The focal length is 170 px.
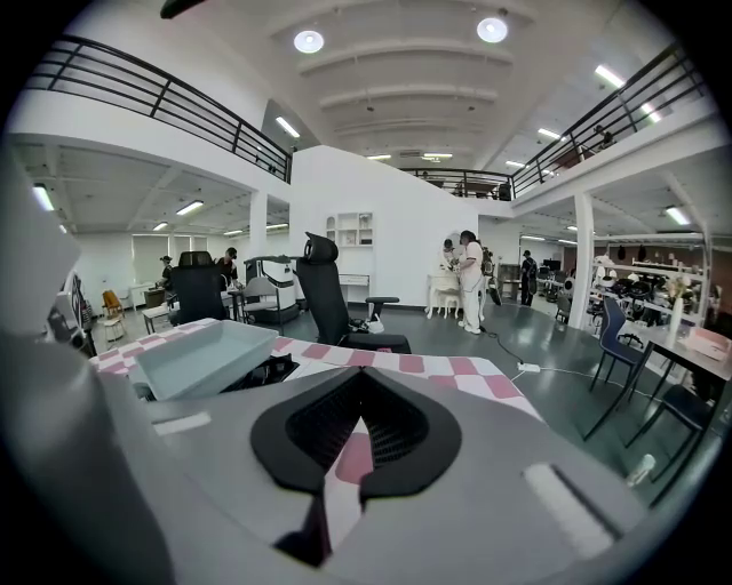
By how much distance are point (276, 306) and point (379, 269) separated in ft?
6.59

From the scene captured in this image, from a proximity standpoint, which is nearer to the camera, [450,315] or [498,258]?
[450,315]

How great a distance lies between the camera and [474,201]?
4031mm

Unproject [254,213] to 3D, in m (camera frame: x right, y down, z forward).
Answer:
(-2.134, -1.449, 2.886)

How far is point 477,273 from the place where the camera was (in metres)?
2.27

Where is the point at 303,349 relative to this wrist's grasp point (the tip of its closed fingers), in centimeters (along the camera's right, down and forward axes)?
(-18.6, 14.5, 41.2)

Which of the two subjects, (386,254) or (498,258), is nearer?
(386,254)

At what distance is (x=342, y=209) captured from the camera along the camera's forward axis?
337.0 cm

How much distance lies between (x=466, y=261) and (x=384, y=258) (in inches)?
59.74

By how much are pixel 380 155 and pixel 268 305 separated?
808.9 cm

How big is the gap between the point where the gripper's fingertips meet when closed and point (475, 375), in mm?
423

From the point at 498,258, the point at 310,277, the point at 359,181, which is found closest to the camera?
the point at 310,277

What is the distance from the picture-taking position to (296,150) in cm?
375.8

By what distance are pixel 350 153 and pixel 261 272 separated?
10.058ft

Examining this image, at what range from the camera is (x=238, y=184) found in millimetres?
2446

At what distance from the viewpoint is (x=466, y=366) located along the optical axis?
41.0 centimetres

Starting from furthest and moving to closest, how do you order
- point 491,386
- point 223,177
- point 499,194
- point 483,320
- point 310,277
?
1. point 499,194
2. point 483,320
3. point 223,177
4. point 310,277
5. point 491,386

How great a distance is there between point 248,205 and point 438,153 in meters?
7.79

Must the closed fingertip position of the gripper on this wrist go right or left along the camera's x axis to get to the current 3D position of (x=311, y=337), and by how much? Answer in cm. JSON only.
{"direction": "left", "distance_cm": 70.1}

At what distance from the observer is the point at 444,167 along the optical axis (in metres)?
6.77

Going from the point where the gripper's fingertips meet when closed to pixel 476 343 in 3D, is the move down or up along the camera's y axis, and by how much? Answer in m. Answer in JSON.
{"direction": "down", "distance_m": 0.690}

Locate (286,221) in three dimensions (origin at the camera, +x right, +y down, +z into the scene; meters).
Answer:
(-2.731, -2.337, 5.570)

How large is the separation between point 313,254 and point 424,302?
116.26 inches

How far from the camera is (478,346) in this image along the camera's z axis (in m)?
1.91

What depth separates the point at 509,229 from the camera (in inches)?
192.01

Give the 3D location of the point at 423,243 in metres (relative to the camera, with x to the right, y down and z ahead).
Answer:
(1.152, -0.843, 3.191)

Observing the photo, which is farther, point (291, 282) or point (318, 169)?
point (318, 169)
